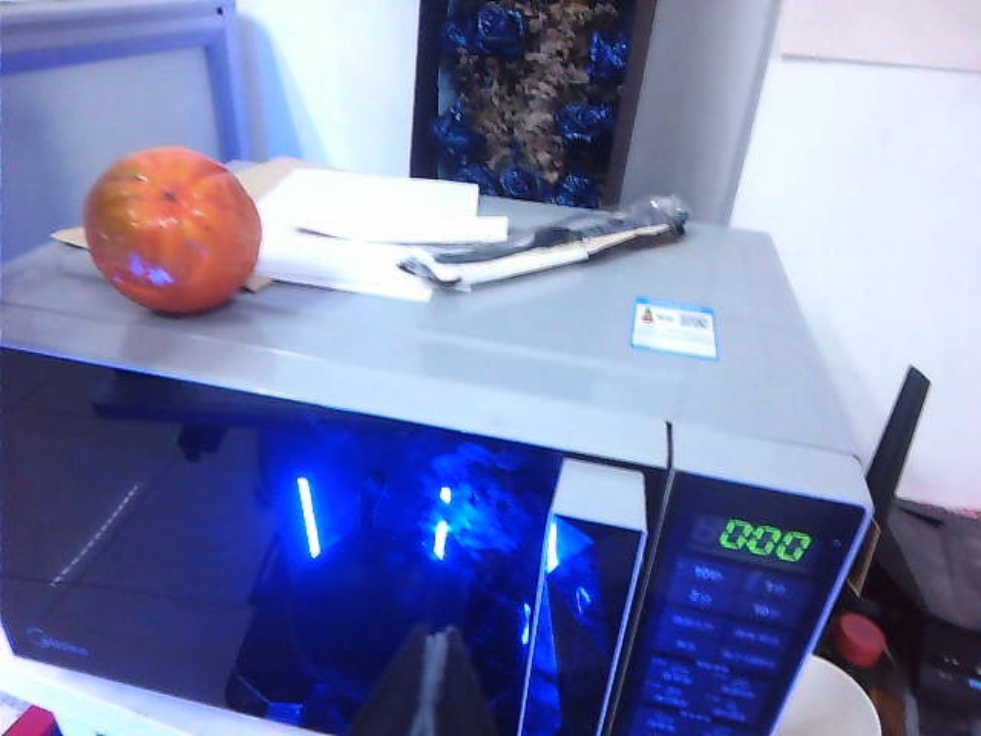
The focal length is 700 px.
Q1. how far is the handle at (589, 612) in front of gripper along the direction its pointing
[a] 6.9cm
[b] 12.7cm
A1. [b]

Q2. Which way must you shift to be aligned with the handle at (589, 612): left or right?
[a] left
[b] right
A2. [b]

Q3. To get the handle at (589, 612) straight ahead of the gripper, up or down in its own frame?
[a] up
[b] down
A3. [b]

